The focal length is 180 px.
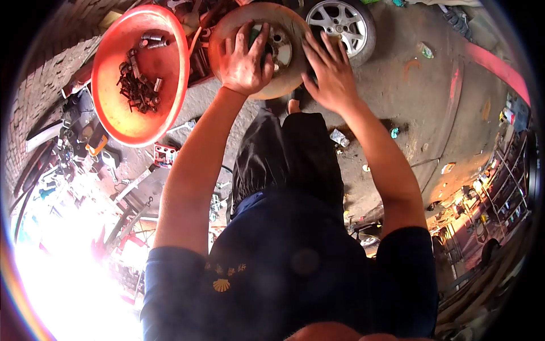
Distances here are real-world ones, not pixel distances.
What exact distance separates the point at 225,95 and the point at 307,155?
38.0cm

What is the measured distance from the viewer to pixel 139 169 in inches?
64.66

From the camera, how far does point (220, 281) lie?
0.616 ft

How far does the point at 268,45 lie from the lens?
0.960 ft

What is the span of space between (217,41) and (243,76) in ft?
0.361

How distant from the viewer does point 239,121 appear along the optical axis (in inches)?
50.56

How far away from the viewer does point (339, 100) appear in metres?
0.325

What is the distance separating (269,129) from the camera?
0.769 m

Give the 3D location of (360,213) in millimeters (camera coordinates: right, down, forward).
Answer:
(1277, 623, 2216)

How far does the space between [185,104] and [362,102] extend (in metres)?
1.267

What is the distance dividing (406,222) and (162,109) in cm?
65.4

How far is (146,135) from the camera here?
0.374 meters

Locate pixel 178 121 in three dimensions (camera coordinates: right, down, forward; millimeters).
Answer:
(-790, -416, 1281)

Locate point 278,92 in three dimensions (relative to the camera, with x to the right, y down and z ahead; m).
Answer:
(0.016, -0.195, 0.407)

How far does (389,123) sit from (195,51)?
5.030 feet

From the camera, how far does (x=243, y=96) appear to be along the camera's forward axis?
0.358m

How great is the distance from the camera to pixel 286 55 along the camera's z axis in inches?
12.44
